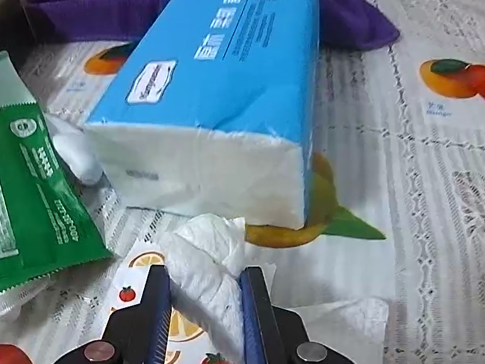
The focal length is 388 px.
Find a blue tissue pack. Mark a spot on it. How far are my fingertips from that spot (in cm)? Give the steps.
Where the fingertips would meet: at (208, 286), depth ≈ 12.9 cm
Blue tissue pack: at (217, 91), depth ≈ 14.5 cm
Ahead = object depth − fingertip depth = 14.5 − 12.9 = 1.6 cm
Right of the fingertips ≈ 0.3 cm
Down from the fingertips ≈ -7.0 cm
Distance = √(ahead² + right² + down²) = √(1.6² + 0.3² + (-7.0)²) = 7.2 cm
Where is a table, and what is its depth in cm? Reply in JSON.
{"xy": [481, 192], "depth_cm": 16.4}
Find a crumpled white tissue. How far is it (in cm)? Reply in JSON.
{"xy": [207, 261], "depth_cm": 11.5}
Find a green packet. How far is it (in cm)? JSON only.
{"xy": [20, 186], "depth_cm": 17.3}
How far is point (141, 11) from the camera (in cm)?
27.7
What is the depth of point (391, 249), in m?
0.153
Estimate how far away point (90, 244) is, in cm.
16.6
